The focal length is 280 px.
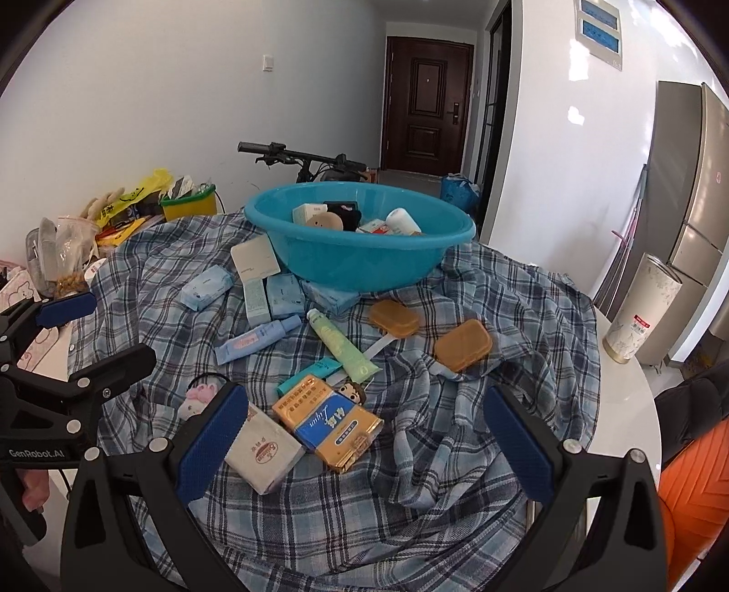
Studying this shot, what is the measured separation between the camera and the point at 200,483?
0.205 ft

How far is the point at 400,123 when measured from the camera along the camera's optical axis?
11.325 feet

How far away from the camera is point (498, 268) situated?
46.9cm

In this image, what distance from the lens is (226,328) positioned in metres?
0.331

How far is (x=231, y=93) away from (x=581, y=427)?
1481 mm

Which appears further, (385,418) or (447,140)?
(447,140)

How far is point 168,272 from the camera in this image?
42.4 centimetres

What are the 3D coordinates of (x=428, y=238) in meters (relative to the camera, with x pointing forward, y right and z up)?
(0.285, 0.069, 0.070)

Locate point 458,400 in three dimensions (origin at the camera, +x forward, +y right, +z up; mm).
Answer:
(251, 93, -94)

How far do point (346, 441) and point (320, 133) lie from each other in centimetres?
216.7

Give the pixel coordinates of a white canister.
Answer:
[644, 310]

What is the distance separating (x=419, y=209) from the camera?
1.664ft

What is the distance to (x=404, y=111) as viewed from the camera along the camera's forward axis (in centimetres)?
331.3

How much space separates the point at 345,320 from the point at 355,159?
2.919 m

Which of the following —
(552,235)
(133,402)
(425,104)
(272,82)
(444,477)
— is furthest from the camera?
(425,104)

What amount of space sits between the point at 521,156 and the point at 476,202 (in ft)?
4.399

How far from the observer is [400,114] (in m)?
3.368

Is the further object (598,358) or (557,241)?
(557,241)
